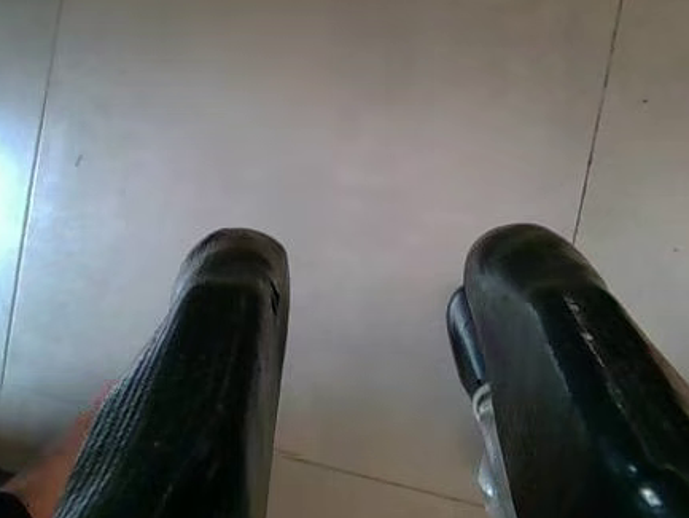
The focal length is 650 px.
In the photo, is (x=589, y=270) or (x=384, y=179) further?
(x=384, y=179)

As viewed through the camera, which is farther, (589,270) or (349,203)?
(349,203)

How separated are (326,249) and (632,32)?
36.0 cm

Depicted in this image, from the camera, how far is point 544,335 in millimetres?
71

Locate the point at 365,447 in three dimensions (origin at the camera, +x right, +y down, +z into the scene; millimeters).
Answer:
(21, 191, 671)

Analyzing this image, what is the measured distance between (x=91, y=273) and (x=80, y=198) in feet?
0.279

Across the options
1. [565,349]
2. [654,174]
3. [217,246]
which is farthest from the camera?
[654,174]

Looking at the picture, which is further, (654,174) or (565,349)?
(654,174)

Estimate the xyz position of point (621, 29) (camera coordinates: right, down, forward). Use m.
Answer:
(0.263, -0.218, 0.607)

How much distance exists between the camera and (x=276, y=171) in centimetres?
66.8

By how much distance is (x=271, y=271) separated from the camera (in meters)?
0.087

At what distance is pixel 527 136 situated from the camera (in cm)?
62.2

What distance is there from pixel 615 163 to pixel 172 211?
0.453 m

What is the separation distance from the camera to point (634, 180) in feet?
2.010

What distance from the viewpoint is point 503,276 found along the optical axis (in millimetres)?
87

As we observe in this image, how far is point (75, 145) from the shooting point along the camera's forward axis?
2.361 feet

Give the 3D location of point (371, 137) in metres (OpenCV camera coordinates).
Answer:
(0.027, -0.121, 0.643)

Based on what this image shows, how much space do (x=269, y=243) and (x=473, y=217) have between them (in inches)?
21.72

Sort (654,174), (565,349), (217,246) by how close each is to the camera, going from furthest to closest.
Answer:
(654,174) > (217,246) > (565,349)

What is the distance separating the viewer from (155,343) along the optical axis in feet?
0.224

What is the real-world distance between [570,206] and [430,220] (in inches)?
5.25

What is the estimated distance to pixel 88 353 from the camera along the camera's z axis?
73.8 cm

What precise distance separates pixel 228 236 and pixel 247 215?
58.9 cm
